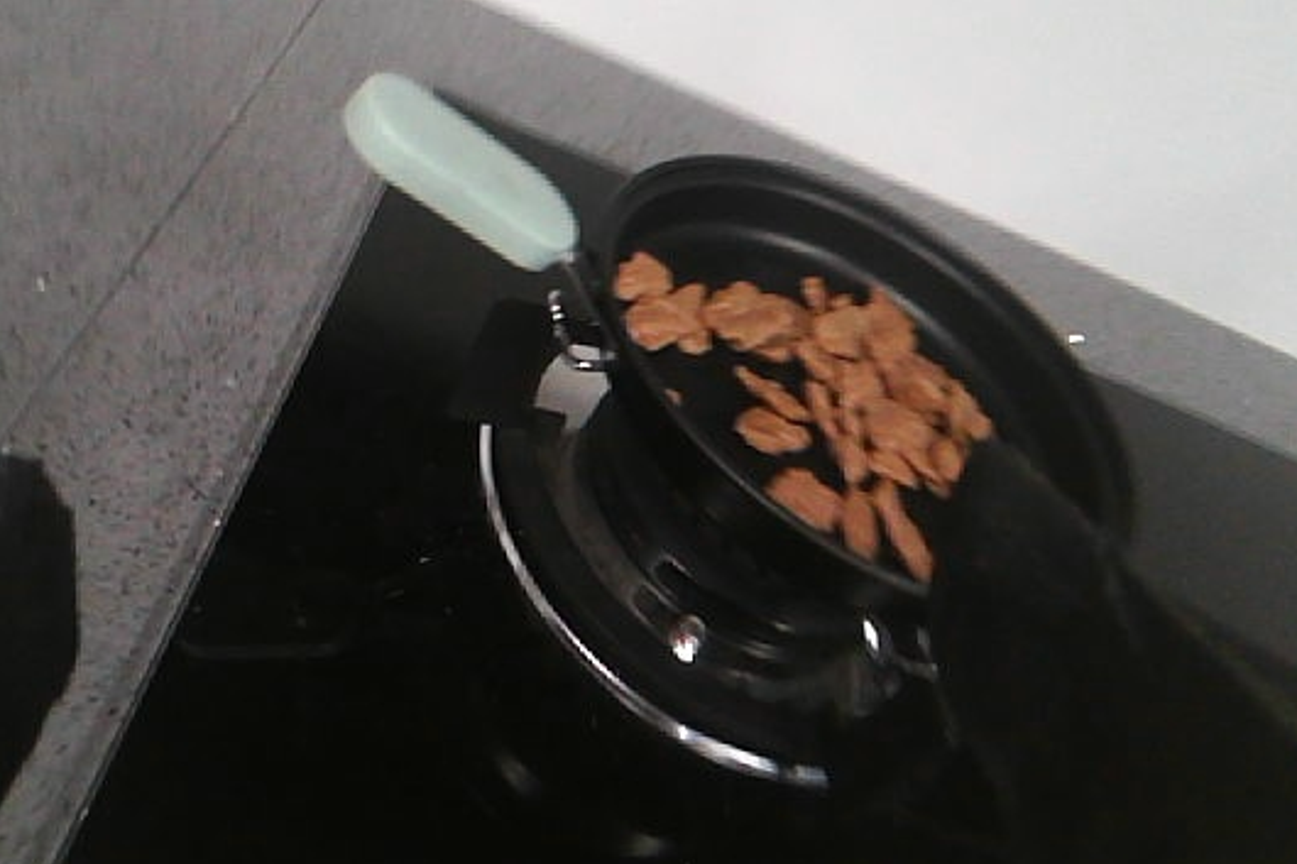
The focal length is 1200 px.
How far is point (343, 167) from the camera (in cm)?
45.5
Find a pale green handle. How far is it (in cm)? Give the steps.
Position in the image: (412, 140)
Opposite edges: (352, 95), (570, 253)
Size in pixels = √((570 − 352)² + (253 − 95)²) = 269 px
Physical size ≈ 6.5 cm
Depth = focal length × physical size ÷ size in pixels = 1200 × 6.5 ÷ 269 = 29.0 cm
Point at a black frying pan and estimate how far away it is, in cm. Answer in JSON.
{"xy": [728, 221], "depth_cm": 39.4}
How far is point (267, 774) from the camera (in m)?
0.28
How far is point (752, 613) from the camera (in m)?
0.34
